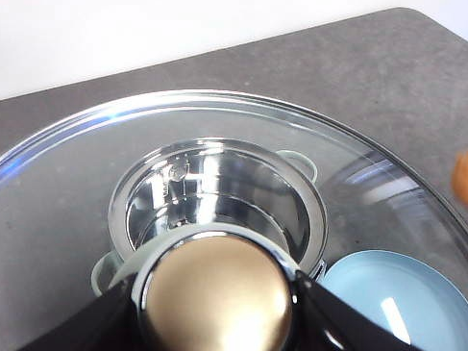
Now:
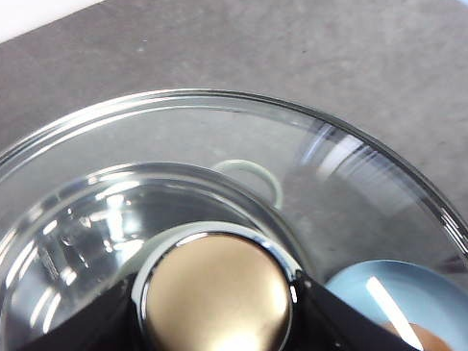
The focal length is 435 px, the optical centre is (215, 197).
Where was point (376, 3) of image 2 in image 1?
[451, 75]
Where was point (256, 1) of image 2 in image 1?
[346, 61]
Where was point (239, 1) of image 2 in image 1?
[332, 60]
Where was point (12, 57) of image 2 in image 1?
[156, 75]
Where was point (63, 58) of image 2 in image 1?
[191, 81]
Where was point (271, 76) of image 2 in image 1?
[344, 115]
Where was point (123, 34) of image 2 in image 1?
[236, 71]
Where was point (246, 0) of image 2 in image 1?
[338, 60]
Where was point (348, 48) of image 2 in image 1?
[415, 105]
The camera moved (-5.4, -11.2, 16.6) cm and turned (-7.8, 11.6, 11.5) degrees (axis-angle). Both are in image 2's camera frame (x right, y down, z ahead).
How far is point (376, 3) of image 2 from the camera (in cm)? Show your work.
Same point in image 1: (451, 75)
Lens distortion: small
Without the rotation = (451, 75) rotated by (7.8, -11.6, -11.5) degrees = (324, -15)
Disparity in x = 324 - 376 = -52 px
Pixels from centre = 324 - 215 = 109 px
Depth = (focal length * move right - pixels from centre * move ahead) / disparity = (435 * (-5.4) - 109 * 16.6) / (-52) = (-2349 - 1809.4) / (-52) = -4158.4 / (-52) = 80.0 cm
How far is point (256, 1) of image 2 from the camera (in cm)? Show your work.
Same point in image 1: (346, 61)
Lens distortion: small
Without the rotation = (346, 61) rotated by (7.8, -11.6, -11.5) degrees = (223, -17)
Disparity in x = 223 - 256 = -33 px
Pixels from centre = 223 - 215 = 8 px
Depth = (focal length * move right - pixels from centre * move ahead) / disparity = (435 * (-5.4) - 8 * 16.6) / (-33) = (-2349 - 132.8) / (-33) = -2481.8 / (-33) = 75.2 cm
